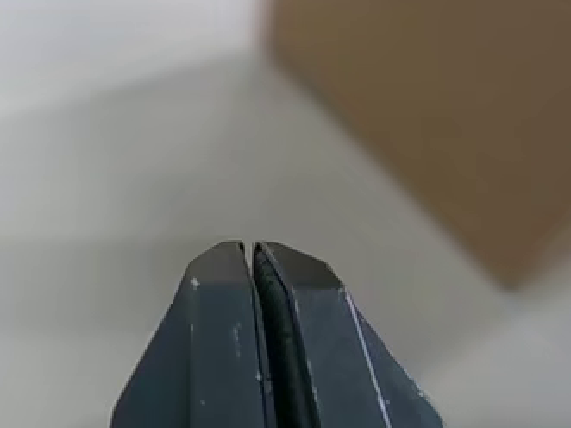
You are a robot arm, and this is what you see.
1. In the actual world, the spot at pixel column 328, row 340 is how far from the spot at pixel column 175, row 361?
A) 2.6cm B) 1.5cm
B
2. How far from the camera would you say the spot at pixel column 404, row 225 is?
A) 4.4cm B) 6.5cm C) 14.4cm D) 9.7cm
C
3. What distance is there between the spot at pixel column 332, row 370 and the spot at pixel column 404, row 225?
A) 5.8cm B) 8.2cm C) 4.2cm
B
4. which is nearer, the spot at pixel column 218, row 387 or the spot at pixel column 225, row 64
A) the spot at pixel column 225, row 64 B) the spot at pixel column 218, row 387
B
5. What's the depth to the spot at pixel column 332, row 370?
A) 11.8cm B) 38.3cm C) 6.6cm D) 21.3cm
C
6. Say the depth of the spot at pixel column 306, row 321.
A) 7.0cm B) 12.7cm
A
